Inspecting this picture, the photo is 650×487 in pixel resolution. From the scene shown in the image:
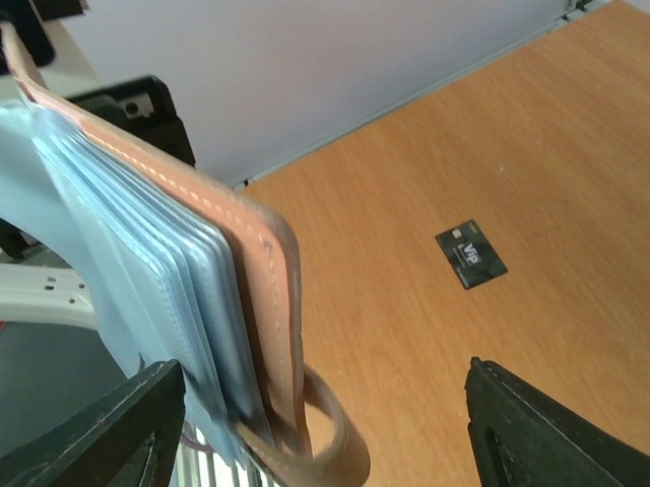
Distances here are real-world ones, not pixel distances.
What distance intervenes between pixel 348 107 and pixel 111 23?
1.237 feet

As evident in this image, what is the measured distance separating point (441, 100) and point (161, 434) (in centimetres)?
64.6

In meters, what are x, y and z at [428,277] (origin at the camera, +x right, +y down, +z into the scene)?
(0.129, 0.045, 0.486)

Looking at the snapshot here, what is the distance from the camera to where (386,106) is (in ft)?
2.376

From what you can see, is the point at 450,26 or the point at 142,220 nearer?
the point at 142,220

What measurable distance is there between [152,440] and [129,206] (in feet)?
0.163

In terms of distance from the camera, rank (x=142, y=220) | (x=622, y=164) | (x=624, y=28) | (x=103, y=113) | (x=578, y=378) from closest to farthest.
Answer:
(x=142, y=220), (x=103, y=113), (x=578, y=378), (x=622, y=164), (x=624, y=28)

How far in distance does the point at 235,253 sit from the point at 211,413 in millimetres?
48

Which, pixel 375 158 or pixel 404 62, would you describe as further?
pixel 404 62

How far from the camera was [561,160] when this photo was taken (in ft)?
1.653

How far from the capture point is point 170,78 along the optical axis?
0.586m

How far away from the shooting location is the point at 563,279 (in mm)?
429

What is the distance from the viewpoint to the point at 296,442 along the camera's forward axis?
0.104 metres

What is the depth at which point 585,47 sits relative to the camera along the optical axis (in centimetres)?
58.4

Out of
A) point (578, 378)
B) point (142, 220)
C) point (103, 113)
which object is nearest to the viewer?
point (142, 220)

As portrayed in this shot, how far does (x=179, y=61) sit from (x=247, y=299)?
1.927 feet

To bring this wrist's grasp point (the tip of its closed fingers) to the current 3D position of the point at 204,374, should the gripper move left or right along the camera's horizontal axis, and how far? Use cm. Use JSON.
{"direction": "left", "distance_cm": 2.8}

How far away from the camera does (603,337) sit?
1.274 ft

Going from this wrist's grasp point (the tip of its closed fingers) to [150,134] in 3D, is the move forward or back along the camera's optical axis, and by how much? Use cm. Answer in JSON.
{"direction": "forward", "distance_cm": 10.6}

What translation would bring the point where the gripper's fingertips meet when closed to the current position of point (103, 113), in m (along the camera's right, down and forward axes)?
(-0.096, -0.089, 0.077)

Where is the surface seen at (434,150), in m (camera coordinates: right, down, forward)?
(0.164, -0.132, 0.586)

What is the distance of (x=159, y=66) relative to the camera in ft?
1.865

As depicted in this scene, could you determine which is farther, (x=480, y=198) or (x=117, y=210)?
(x=480, y=198)

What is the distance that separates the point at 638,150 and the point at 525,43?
0.302 m

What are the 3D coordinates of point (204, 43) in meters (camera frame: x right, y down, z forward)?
(-0.166, -0.280, 0.561)

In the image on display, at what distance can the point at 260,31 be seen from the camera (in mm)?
571

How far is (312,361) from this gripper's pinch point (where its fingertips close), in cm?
40.5
